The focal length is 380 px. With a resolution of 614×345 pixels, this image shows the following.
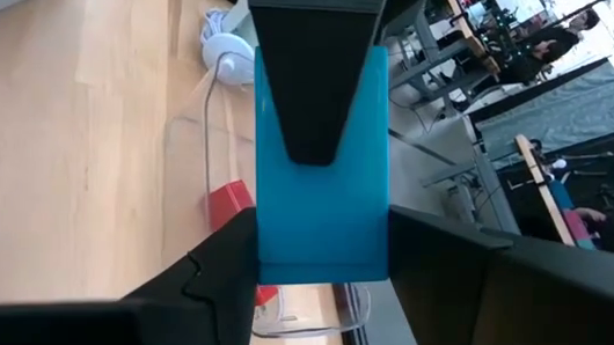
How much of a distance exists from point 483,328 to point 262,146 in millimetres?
60

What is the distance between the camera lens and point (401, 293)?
0.093m

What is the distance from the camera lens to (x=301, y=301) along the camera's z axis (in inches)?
17.78

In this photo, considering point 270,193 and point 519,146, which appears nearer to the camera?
point 270,193

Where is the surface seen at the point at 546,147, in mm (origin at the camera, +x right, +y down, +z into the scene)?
(2129, -224, 3425)

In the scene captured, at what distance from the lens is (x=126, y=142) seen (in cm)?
35.3

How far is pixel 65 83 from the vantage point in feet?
1.074

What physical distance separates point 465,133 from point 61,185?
4.059m

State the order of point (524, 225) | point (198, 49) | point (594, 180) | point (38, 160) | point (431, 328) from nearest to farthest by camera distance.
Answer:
point (431, 328), point (38, 160), point (198, 49), point (524, 225), point (594, 180)

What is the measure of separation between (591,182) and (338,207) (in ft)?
12.656

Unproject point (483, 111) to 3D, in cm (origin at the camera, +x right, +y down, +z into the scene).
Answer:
(177.8, -61.6, 384.7)

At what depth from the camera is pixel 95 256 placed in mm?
295

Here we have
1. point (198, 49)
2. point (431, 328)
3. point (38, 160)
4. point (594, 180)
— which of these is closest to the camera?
point (431, 328)

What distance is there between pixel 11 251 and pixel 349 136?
275mm

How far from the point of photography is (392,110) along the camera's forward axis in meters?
3.430

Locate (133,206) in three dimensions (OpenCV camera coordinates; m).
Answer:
(-0.157, 0.031, 0.335)

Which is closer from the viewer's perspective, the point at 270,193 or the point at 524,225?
the point at 270,193

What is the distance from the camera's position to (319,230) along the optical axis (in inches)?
3.78

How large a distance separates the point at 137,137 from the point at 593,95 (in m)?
4.051

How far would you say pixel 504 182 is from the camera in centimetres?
287.8

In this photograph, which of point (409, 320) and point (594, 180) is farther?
point (594, 180)

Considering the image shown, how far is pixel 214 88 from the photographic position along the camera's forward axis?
477 mm

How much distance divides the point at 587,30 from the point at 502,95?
0.868 m
